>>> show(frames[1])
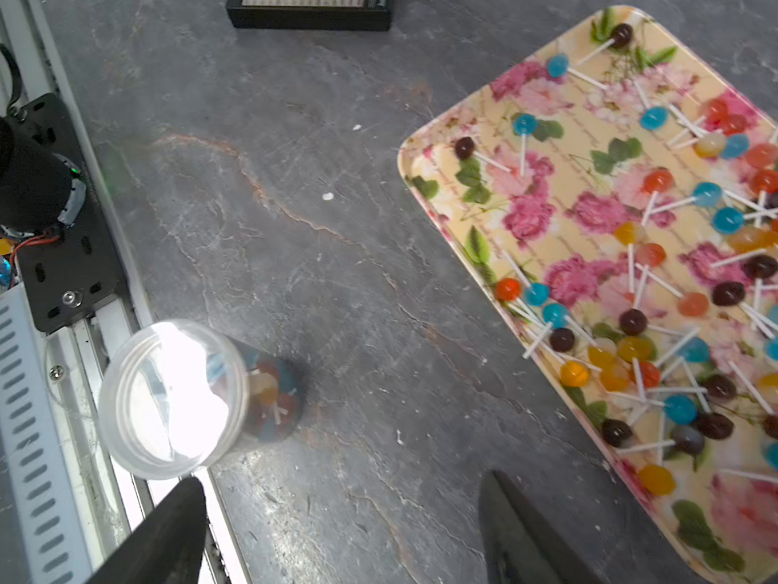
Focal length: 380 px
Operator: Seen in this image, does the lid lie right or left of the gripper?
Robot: Left
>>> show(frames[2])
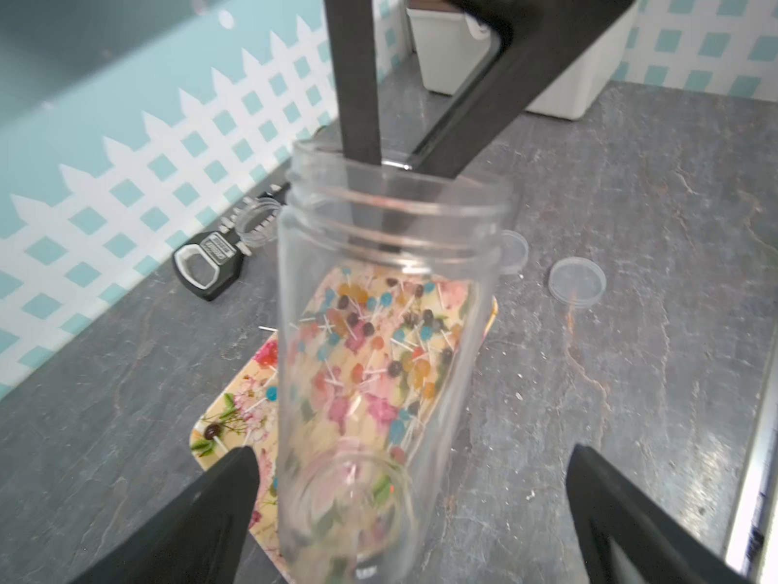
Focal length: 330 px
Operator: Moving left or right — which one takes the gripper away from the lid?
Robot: Left
